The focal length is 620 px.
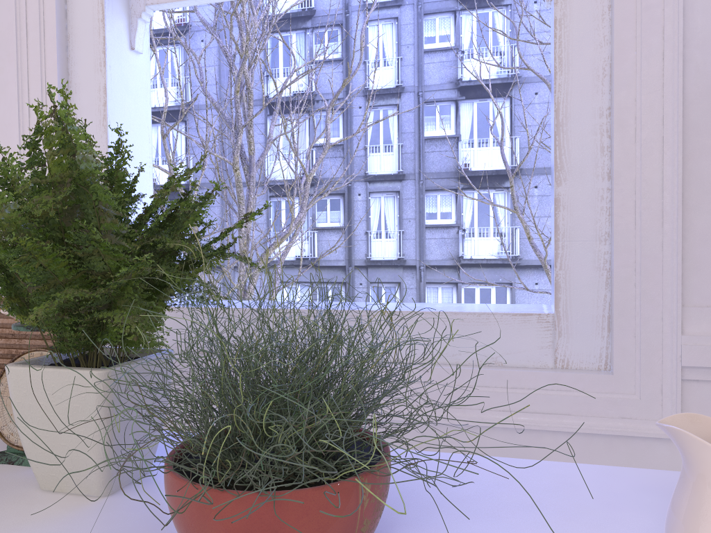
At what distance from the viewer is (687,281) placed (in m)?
1.11

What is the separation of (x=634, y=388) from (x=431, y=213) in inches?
138

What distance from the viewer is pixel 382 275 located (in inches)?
185

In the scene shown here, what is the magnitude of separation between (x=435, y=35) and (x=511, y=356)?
3.80 m

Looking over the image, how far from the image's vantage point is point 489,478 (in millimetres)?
852

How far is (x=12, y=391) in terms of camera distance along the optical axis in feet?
2.63

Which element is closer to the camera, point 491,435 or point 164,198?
point 164,198

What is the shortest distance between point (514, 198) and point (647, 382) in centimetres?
168

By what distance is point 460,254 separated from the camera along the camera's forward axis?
4535 millimetres

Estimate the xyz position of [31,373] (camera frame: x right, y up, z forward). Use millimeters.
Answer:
(-416, -137, 790)

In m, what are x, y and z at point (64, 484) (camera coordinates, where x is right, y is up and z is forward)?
(-0.38, -0.29, 0.81)

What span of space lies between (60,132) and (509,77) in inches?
163

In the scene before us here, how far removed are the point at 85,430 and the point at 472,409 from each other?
73cm

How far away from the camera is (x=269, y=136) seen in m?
3.56

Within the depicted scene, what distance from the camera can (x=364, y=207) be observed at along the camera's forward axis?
4.72 meters

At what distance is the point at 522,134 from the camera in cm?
439

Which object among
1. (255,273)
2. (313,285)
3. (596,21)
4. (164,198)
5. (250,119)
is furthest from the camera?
(313,285)

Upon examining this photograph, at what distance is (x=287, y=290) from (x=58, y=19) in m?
3.54

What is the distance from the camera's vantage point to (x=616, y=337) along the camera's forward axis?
1.15 metres

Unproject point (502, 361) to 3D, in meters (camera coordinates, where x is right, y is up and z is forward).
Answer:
(0.30, -0.19, 1.24)

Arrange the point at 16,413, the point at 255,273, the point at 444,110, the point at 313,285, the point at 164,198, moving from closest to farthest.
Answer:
the point at 16,413
the point at 164,198
the point at 255,273
the point at 444,110
the point at 313,285

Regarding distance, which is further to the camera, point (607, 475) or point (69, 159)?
point (607, 475)
